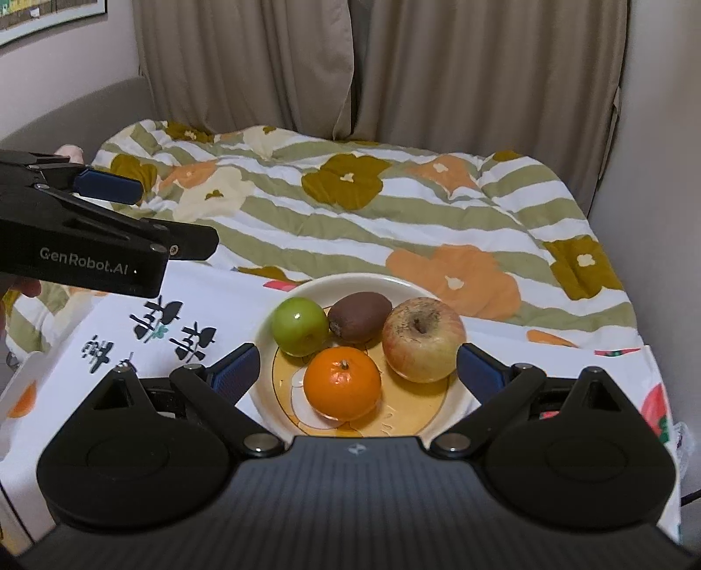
To get to the green fruit at pixel (299, 325), must the red-yellow apple at pixel (423, 339) move right or left in the picture?
Answer:
left
Measured against the red-yellow apple at pixel (423, 339), does the white plate at pixel (287, 395) sit left or right in the frame?
Answer:
left
Is the orange at pixel (343, 382) wider than 10cm in width?
Answer:
no
In the camera's frame, what displacement brings the brown kiwi at pixel (360, 317) to where the orange at pixel (343, 382) is? Give left/right, up/down and forward/back.
Answer:
left: 1.4cm, down: 4.0cm, back: 6.5cm
